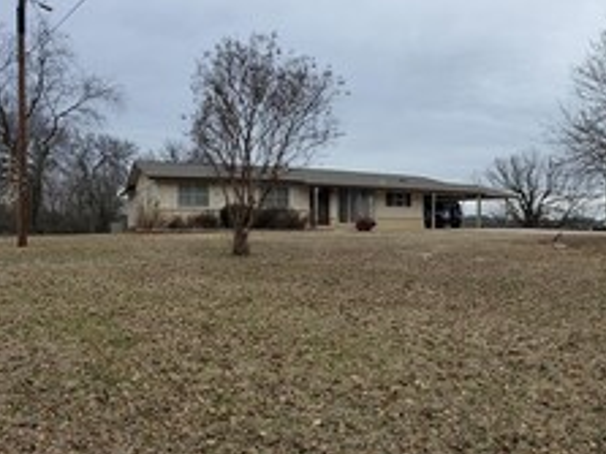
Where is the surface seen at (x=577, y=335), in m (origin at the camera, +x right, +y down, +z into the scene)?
(3.28, 1.32, 8.34)

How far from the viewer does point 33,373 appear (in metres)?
7.39

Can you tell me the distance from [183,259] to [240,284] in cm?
443

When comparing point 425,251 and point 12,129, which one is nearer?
point 425,251

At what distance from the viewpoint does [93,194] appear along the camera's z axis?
56.3 metres

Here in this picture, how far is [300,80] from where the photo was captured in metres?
17.5

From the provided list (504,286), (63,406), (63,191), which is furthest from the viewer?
(63,191)

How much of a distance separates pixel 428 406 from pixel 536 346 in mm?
2389

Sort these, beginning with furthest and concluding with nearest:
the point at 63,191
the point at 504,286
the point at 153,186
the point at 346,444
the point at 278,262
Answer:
the point at 63,191 > the point at 153,186 > the point at 278,262 > the point at 504,286 > the point at 346,444

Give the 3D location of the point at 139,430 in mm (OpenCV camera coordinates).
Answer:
(-1116, 1505, 5902)

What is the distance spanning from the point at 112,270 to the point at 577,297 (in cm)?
830

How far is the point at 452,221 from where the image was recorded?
146 feet

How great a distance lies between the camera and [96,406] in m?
6.46

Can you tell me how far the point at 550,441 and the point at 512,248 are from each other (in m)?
14.6

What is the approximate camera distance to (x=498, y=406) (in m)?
6.00

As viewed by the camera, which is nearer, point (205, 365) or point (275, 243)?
point (205, 365)

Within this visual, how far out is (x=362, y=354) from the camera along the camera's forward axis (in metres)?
7.65

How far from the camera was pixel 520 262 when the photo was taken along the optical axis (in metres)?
15.7

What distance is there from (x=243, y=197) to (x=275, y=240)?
5.08m

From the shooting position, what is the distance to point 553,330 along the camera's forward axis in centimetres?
867

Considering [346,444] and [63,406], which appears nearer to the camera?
[346,444]

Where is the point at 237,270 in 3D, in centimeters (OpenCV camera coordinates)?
(-108, 83, 1467)

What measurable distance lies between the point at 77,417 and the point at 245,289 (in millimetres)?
5826
